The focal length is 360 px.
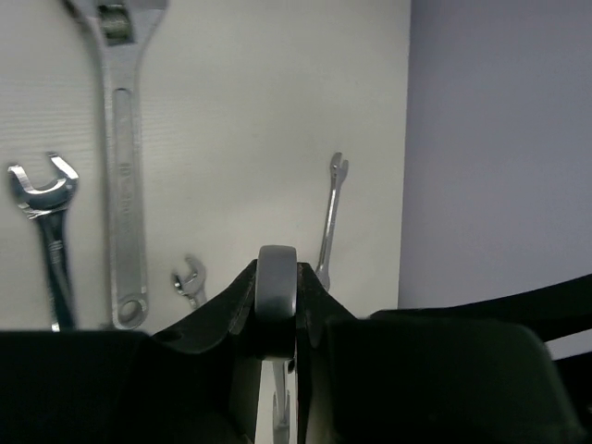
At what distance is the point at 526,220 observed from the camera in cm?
58.1

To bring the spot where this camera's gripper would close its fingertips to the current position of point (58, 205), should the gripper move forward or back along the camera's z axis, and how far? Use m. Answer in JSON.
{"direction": "forward", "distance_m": 0.052}

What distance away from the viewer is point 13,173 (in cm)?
18.3

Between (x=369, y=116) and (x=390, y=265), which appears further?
(x=390, y=265)

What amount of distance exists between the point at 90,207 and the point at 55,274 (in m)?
0.043

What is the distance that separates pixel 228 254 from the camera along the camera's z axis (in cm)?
31.6

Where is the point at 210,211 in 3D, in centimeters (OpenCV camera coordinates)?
(-6.6, -1.3, 29.3)

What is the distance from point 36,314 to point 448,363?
0.235 metres

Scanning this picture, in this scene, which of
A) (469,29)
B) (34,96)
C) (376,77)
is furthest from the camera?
(469,29)

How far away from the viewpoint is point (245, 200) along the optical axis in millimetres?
323

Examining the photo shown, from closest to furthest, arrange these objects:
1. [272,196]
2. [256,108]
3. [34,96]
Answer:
[34,96] → [256,108] → [272,196]

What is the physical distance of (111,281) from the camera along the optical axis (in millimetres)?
234

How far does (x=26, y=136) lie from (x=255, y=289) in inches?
6.48

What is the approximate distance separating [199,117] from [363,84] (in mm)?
270

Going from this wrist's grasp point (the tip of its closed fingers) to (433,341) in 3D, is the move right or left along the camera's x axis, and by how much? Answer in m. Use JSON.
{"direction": "right", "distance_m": 0.019}

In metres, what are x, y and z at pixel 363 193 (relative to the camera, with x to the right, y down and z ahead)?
(0.101, -0.048, 0.512)

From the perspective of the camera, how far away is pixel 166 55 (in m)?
0.241

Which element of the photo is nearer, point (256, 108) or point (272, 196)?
point (256, 108)

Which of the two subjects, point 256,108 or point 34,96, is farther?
point 256,108

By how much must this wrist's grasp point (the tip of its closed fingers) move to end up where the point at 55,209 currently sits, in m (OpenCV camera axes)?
(-0.127, -0.027, 0.051)

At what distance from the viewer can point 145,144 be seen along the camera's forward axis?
23.9 cm

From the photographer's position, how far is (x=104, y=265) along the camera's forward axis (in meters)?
0.229

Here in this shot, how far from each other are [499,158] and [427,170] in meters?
0.117

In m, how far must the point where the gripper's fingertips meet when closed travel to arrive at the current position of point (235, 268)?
0.183

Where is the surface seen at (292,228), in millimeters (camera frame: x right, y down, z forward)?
(0, 1, 387)

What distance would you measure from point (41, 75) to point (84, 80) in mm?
22

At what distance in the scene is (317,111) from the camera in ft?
1.283
